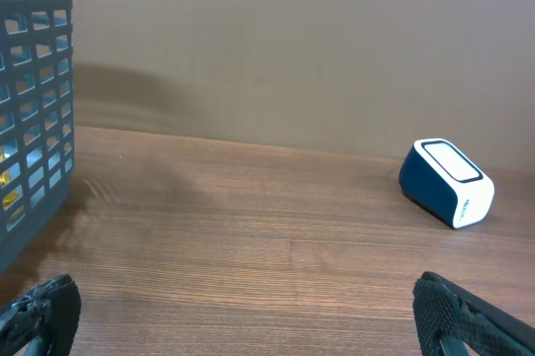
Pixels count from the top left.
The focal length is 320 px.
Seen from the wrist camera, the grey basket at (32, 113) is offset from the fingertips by 19.7cm left.
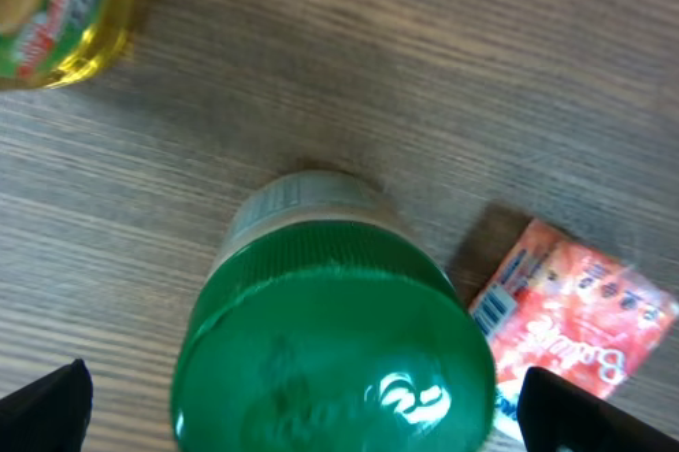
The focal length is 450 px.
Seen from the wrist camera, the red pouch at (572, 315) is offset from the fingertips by 9.0cm right.
